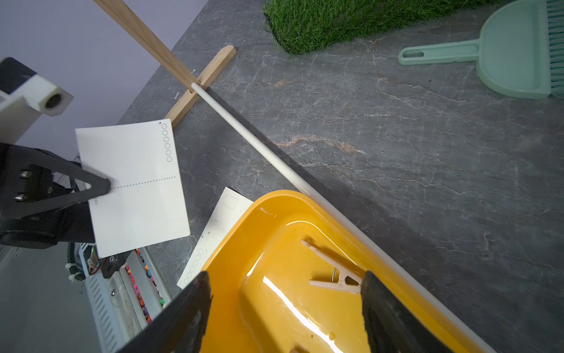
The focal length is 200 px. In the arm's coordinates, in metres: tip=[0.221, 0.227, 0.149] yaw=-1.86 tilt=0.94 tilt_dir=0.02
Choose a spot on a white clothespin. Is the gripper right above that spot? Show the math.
White clothespin: pixel (345, 272)
Where the gripper would land: (333, 274)
Gap right in the picture ≈ 0.013 m
Gap up in the picture ≈ 0.002 m
Picture right, in the arm's axes = (cos(yaw), sin(yaw)) = (cos(-1.86), sin(-1.86)) = (-0.285, -0.958)
Picture up, in the arm's axes = (-sin(yaw), cos(yaw)) = (0.958, -0.285)
Move = gap right * picture right + gap up * picture up = 0.013 * (-0.285, -0.958) + 0.002 * (0.958, -0.285) = (-0.002, -0.013) m
New position = tip + move = (0.221, 0.227) + (-0.002, -0.013) = (0.219, 0.214) m
Distance to move = sqrt((-0.002)^2 + (-0.013)^2) = 0.013 m
Lined up (within 0.02 m)? 0.013 < 0.02, so yes
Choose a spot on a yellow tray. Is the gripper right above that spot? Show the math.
Yellow tray: pixel (273, 314)
Where the gripper would land: (333, 274)
Gap right in the picture ≈ -0.070 m
Gap up in the picture ≈ -0.039 m
Picture right, in the arm's axes = (cos(yaw), sin(yaw)) = (cos(-1.86), sin(-1.86)) = (-0.285, -0.958)
Picture up, in the arm's axes = (-sin(yaw), cos(yaw)) = (0.958, -0.285)
Move = gap right * picture right + gap up * picture up = -0.070 * (-0.285, -0.958) + (-0.039) * (0.958, -0.285) = (-0.017, 0.078) m
New position = tip + move = (0.221, 0.227) + (-0.017, 0.078) = (0.204, 0.305) m
Distance to move = sqrt((-0.017)^2 + 0.078^2) = 0.080 m
Lined up (within 0.02 m)? 0.080 >= 0.02, so no
